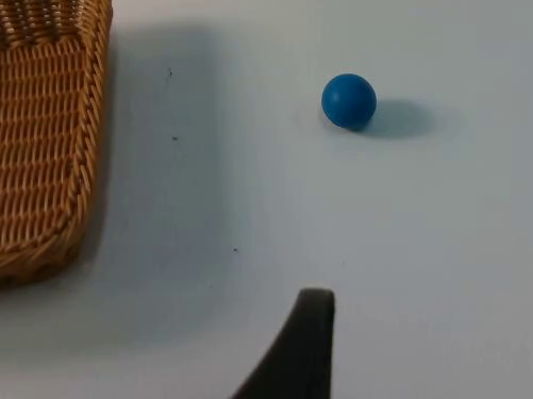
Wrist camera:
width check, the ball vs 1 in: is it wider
yes

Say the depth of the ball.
roughly 19.5 in

